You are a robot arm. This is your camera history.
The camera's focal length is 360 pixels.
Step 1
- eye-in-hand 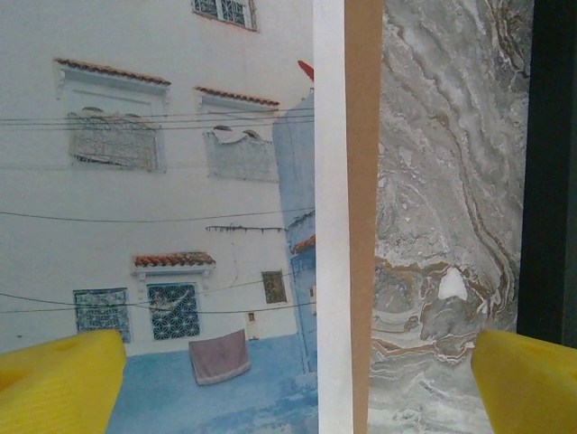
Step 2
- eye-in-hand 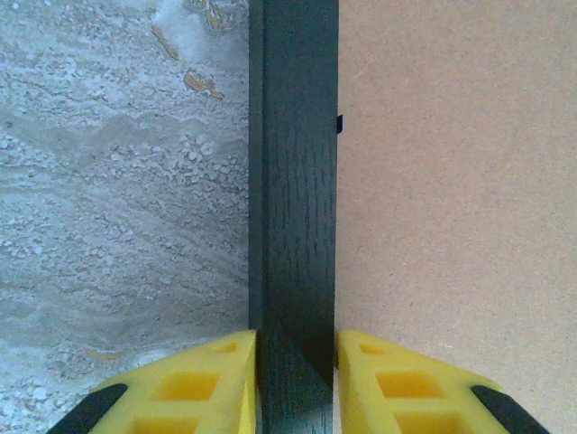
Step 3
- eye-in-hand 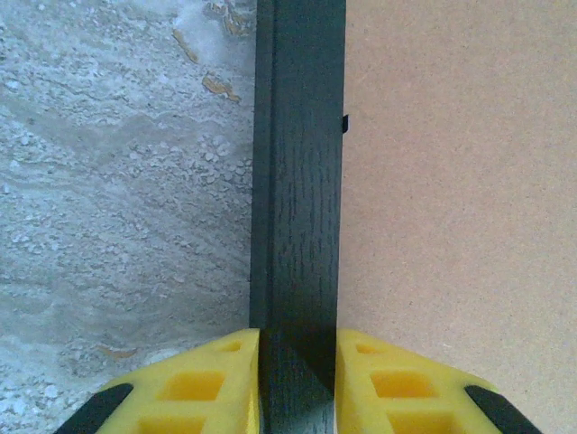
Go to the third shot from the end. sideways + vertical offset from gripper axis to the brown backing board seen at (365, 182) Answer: 3.2 centimeters to the right, 1.4 centimeters up.
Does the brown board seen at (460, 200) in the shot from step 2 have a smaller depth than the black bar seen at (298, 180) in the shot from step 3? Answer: Nope.
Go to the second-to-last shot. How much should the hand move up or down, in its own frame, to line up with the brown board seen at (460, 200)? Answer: 2.4 centimeters up.
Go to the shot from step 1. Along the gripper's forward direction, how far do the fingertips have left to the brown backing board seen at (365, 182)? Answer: 9.0 centimeters.
